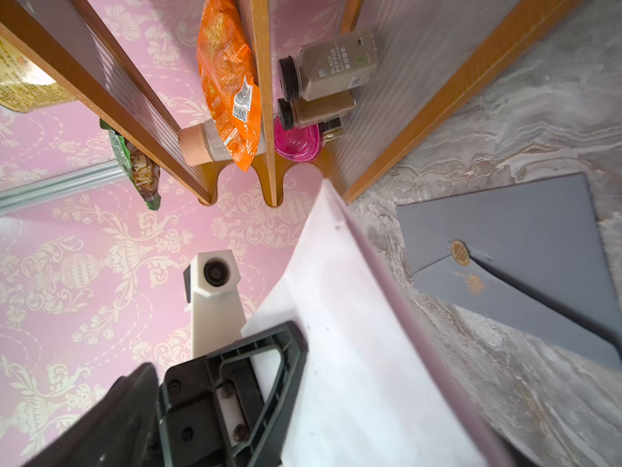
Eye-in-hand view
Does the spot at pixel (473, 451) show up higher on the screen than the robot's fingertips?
No.
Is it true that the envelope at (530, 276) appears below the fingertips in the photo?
No.
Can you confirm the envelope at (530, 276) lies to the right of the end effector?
Yes.
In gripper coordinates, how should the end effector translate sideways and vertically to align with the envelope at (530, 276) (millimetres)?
Right 185 mm; down 27 mm.
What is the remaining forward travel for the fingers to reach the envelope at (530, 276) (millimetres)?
97 mm.
